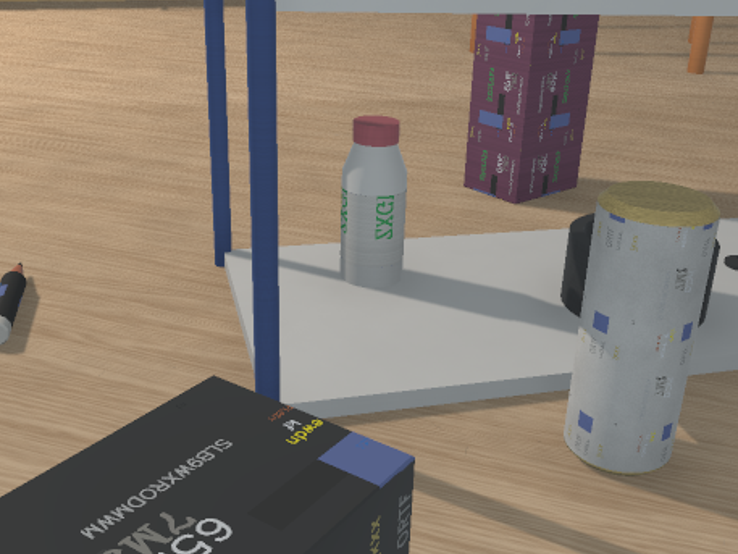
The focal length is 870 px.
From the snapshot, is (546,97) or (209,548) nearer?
(209,548)

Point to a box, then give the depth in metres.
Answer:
[528,104], 0.755 metres

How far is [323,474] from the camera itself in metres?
0.299

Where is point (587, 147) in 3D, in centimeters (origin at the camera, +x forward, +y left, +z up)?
(98.5, -24.7, 14.6)

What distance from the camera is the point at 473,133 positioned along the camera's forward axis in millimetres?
806

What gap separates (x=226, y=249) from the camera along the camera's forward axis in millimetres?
631

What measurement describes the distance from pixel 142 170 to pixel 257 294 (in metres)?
0.475

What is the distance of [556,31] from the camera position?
0.747 meters

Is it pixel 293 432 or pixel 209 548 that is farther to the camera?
pixel 293 432

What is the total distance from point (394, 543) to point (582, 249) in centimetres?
27.9

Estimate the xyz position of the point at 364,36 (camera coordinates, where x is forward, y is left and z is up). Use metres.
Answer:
(1.708, 0.009, 0.469)

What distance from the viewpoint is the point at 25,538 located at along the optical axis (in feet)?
0.873

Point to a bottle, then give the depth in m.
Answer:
(373, 204), 0.559 m

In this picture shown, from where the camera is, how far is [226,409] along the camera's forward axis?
0.335 metres

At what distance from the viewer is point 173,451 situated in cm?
30.9

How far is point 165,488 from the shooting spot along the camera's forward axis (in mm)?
290

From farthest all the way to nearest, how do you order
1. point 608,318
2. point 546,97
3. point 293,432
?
point 546,97, point 608,318, point 293,432

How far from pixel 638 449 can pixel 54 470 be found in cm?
25.7

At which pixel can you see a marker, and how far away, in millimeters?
(4,307), 530 millimeters

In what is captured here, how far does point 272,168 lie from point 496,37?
1.415 ft
